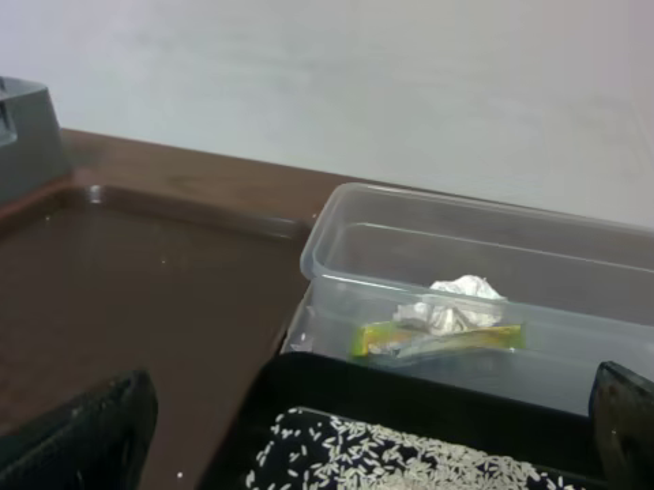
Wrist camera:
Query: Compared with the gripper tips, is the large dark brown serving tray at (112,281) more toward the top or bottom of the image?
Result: Top.
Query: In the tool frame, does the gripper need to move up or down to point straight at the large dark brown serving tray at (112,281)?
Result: Down.
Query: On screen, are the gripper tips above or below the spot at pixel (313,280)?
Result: Below.
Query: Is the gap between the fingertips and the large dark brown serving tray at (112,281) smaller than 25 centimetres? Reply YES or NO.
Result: NO.
